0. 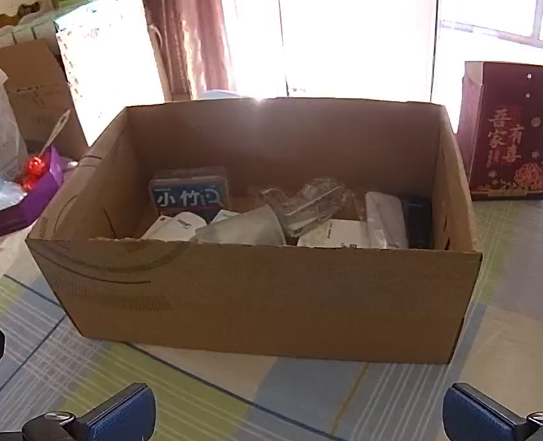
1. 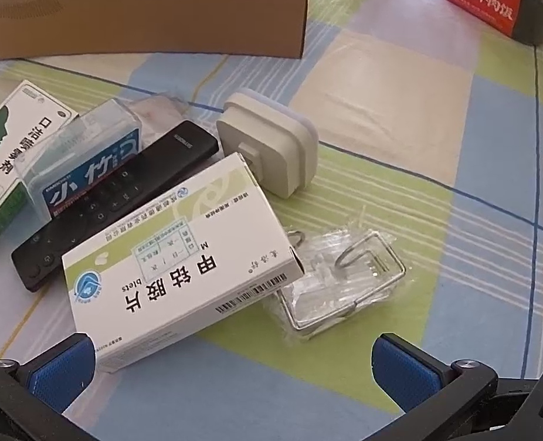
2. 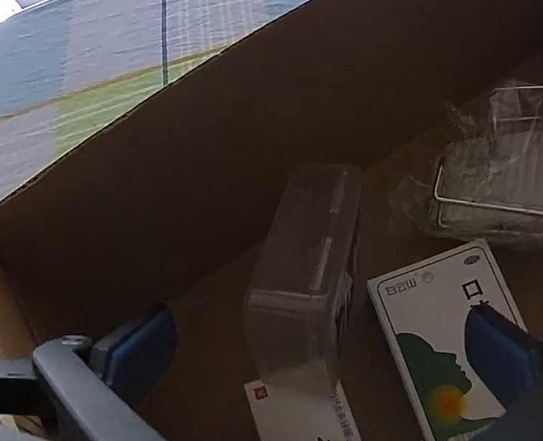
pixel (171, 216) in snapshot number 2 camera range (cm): 20.9
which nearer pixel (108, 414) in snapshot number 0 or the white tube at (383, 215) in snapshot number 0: pixel (108, 414) in snapshot number 0
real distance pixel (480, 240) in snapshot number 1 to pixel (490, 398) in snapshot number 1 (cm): 23.2
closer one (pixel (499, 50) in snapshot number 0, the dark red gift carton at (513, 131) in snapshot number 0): dark red gift carton at (513, 131) in snapshot number 0
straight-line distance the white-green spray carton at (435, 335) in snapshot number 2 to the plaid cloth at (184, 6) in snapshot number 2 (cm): 27.4
